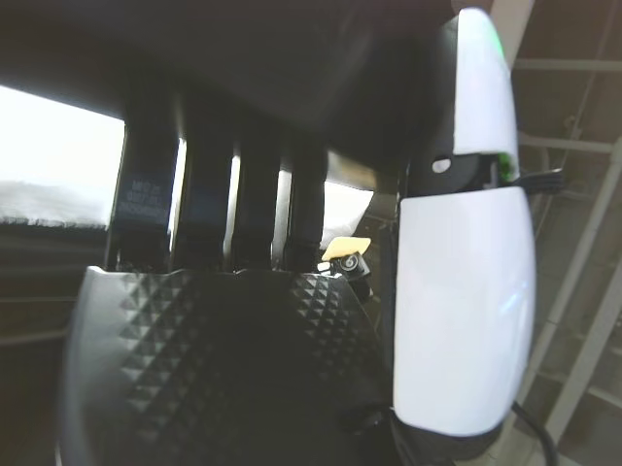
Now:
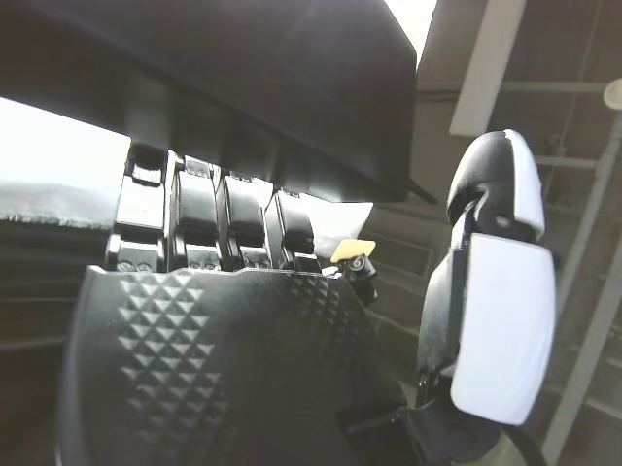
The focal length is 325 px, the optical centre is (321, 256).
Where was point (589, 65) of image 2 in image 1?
[610, 42]
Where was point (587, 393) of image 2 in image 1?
[590, 382]
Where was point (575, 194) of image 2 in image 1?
[588, 179]
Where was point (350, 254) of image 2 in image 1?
[342, 253]
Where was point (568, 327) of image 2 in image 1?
[573, 316]
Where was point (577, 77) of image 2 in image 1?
[597, 54]
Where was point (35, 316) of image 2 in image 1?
[16, 314]
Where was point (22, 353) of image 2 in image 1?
[7, 350]
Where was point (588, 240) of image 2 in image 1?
[599, 227]
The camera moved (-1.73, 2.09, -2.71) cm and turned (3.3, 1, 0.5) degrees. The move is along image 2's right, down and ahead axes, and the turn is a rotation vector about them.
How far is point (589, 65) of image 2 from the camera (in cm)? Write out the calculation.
Same point in image 1: (610, 42)
Lens distortion: too large to triangulate
Depth by eye ≈ 197.6 cm
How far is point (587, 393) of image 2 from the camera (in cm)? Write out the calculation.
Same point in image 1: (590, 382)
Lens distortion: too large to triangulate
Depth by eye ≈ 182.5 cm
